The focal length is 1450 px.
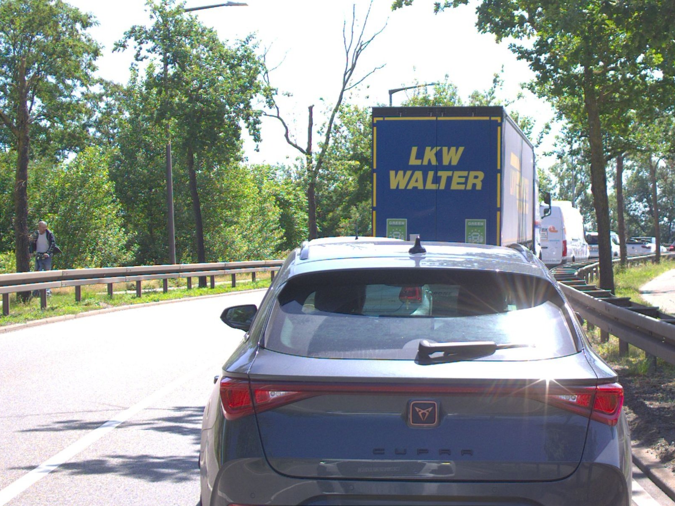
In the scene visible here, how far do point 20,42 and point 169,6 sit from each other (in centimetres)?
2628

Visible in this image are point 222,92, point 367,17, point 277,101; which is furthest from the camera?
point 367,17

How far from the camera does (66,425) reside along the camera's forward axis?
1115 cm

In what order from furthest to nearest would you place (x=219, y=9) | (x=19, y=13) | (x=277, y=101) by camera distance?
(x=19, y=13), (x=219, y=9), (x=277, y=101)

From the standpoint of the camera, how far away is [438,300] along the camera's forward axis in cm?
539

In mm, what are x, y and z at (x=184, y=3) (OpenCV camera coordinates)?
(-4134, -6690, 39052)

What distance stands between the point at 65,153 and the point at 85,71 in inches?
214

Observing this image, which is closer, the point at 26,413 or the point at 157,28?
the point at 26,413

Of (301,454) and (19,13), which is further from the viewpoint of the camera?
(19,13)

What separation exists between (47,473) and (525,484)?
481 centimetres

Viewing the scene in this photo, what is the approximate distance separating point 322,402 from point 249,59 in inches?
1390

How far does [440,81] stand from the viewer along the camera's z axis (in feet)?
199

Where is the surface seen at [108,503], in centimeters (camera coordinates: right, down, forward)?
(-127, 138, 804)

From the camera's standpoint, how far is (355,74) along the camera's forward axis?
50.6 metres

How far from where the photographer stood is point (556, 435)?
16.2 ft

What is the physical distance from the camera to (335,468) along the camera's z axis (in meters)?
4.83

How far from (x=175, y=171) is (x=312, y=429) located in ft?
154

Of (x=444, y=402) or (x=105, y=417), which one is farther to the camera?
(x=105, y=417)

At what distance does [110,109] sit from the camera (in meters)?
65.7

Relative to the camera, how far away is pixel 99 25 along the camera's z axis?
63863 millimetres

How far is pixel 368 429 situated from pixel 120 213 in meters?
44.4

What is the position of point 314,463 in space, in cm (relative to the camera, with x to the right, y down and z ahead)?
(-8, 71, 488)

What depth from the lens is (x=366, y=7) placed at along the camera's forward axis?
1978 inches
